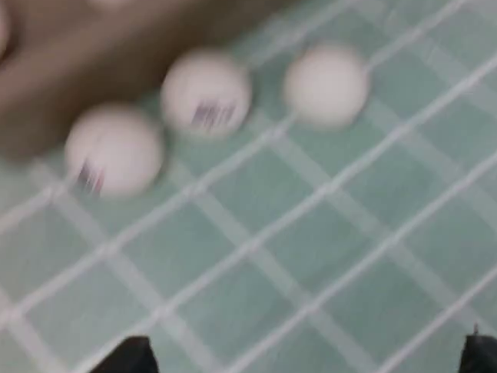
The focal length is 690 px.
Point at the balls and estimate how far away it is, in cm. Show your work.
Position in the image: (206, 93)
Edges: (163, 85), (251, 102)
Size in the image = sqrt((251 - 163)^2 + (102 - 85)^2) = 90 px
Real size ≈ 3.9 cm
Distance = focal length * real size / size in the image = 690 * 3.9 / 90 = 29.9 cm
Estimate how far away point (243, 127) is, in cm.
30.5
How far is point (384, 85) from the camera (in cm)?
31.2
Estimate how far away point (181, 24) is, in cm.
28.3
